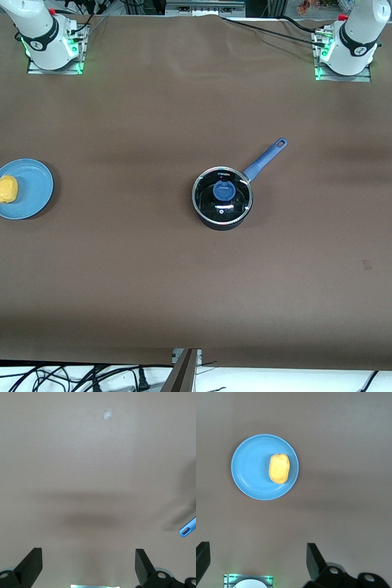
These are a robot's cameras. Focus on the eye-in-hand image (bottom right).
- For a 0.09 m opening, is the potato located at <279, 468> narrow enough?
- yes
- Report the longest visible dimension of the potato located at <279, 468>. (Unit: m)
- 0.088 m
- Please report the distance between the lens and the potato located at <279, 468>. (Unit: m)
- 0.462 m
